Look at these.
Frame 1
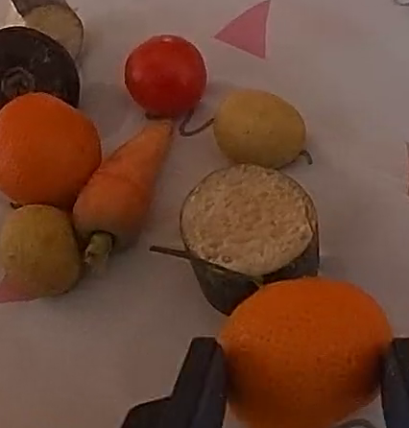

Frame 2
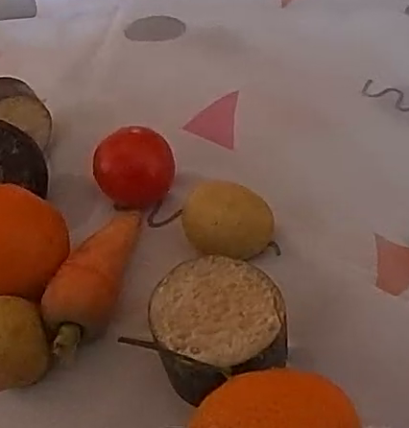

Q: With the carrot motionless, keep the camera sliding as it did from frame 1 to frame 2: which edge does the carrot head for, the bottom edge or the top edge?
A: The bottom edge.
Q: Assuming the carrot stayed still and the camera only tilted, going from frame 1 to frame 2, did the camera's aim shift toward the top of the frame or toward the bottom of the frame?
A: Toward the top of the frame.
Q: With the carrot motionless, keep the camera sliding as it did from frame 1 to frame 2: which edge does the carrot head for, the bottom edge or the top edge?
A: The bottom edge.
